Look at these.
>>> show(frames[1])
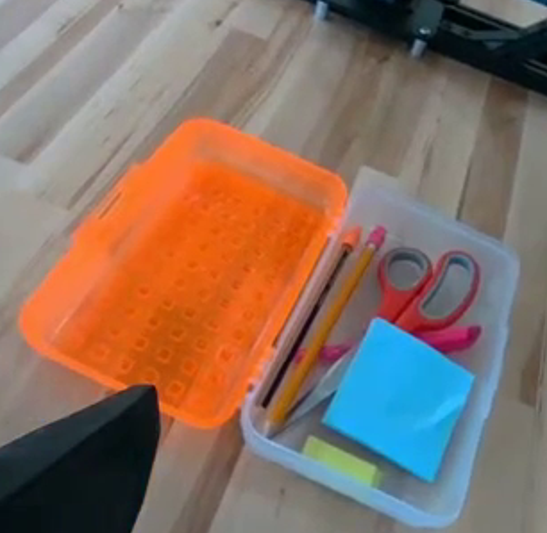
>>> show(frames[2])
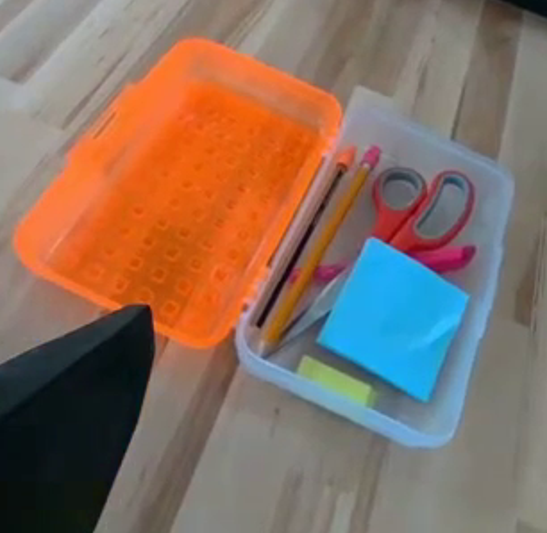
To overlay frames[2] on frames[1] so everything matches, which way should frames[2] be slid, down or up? down
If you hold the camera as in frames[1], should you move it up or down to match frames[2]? down
